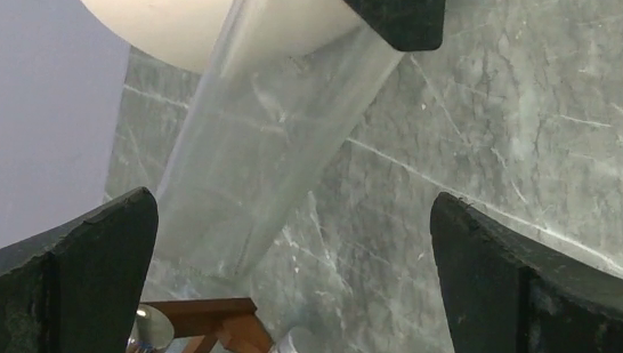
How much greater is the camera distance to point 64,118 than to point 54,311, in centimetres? 53.1
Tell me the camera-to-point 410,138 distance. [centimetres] 39.5
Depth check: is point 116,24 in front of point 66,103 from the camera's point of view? yes
